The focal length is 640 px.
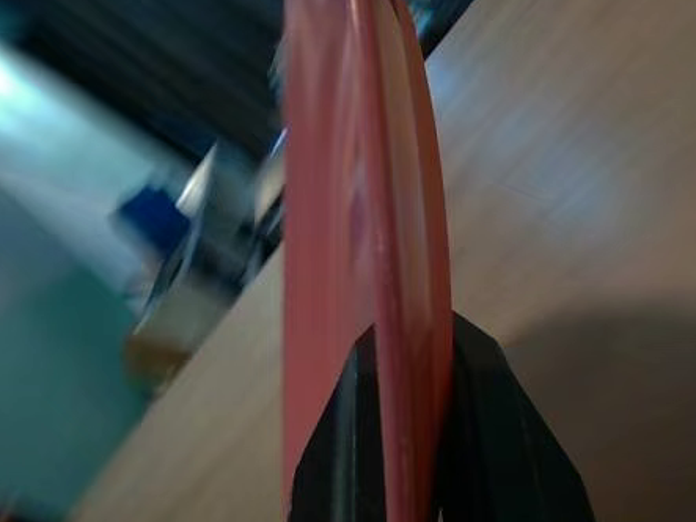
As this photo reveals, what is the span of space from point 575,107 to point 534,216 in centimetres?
6.5

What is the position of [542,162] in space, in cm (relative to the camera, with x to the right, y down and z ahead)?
(8.8, -4.5, 29.1)

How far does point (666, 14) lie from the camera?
0.920ft

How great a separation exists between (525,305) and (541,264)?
1.8 cm

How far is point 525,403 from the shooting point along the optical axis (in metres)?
0.079

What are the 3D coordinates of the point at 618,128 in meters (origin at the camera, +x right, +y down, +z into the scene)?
(0.109, -0.054, 0.260)

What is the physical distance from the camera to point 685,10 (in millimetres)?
270

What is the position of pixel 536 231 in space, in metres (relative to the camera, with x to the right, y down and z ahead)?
(0.077, -0.012, 0.262)

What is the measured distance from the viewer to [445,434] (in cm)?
7.9

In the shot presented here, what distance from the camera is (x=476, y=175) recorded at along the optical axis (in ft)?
1.112

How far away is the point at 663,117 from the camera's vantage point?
0.240 meters

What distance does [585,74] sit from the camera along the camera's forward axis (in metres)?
0.307

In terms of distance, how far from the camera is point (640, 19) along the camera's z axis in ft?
0.976

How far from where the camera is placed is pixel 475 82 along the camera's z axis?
42.4 cm

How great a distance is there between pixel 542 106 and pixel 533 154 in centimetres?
3.8
